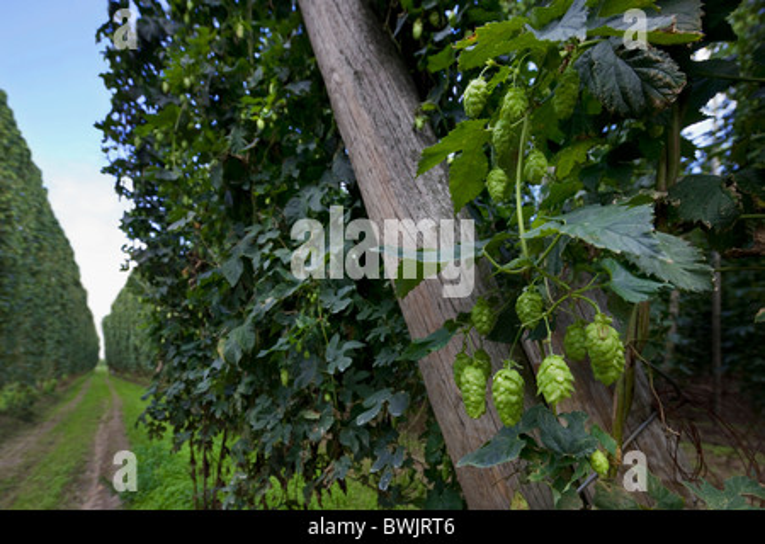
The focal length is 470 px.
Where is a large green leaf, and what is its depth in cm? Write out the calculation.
Pixel: (607, 228)
Edge pixels: (526, 233), (653, 233)
Size in pixels = 653 - 526 = 127 px
Physical size: about 8.6 cm
Distance from the camera = focal length * physical size / size in pixels = 470 * 8.6 / 127 = 31.8 cm
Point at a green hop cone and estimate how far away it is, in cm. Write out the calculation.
Pixel: (604, 349)
Edge pixels: (597, 313), (611, 383)
Size in pixels = sqrt((611 - 597)^2 + (383 - 313)^2) = 71 px
Physical size: about 4.9 cm
Distance from the camera = focal length * physical size / size in pixels = 470 * 4.9 / 71 = 32.4 cm
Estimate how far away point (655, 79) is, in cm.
36.3
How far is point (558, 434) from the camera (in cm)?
35.2
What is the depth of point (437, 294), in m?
0.469
